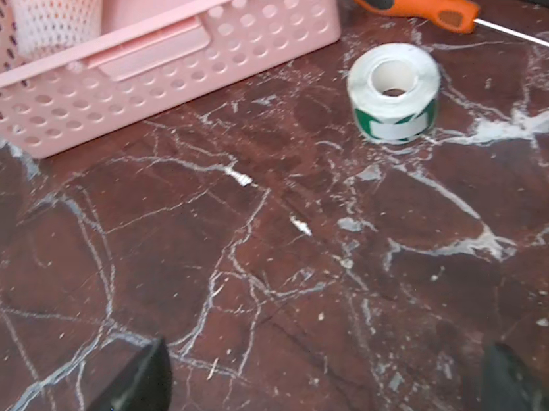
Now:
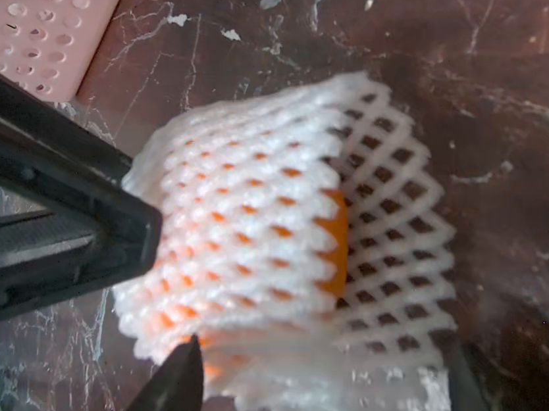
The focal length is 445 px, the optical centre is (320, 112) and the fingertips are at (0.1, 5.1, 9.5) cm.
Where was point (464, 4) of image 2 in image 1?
[499, 316]
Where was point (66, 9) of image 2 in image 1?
[123, 99]
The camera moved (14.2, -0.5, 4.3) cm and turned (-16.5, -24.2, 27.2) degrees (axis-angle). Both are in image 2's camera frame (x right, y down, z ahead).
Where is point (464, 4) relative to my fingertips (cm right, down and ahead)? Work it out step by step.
In image 1: (499, 316)
Lens distortion: small
With the camera's turn undone = (499, 316) rotated by (16.5, 24.2, -27.2) degrees = (826, 41)
Shift in x = 826 - 464 = 362 px
Pixels from centre = 826 - 320 = 506 px
Depth = (focal length × move right - pixels from centre × move ahead) / shift = (445 × 14.2 - 506 × 4.3) / 362 = (6319 - 2175.8) / 362 = 4143.2 / 362 = 11.4 cm
Right of the camera ≈ 3.7 cm
Down from the camera ≈ -2.6 cm
Offset = (right, down, depth) - fingertips = (3.7, -2.6, 11.4) - (0.1, 5.1, 9.5) = (3.6, -7.7, 1.9) cm
Would closing now pinch that exact spot? no
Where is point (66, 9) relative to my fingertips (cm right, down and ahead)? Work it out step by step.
In image 1: (123, 99)
Lens distortion: small
With the camera's turn undone = (123, 99) rotated by (16.5, 24.2, -27.2) degrees = (300, 21)
Shift in x = 300 - 66 = 234 px
Pixels from centre = 300 - 320 = -20 px
Depth = (focal length × move right - pixels from centre × move ahead) / shift = (445 × 14.2 - (-20) × 4.3) / 234 = (6319 - (-86)) / 234 = 6405 / 234 = 27.4 cm
Right of the camera ≈ -15.7 cm
Down from the camera ≈ -5.9 cm
Offset = (right, down, depth) - fingertips = (-15.7, -5.9, 27.4) - (0.1, 5.1, 9.5) = (-15.8, -11.0, 17.9) cm
Would closing now pinch that exact spot? no
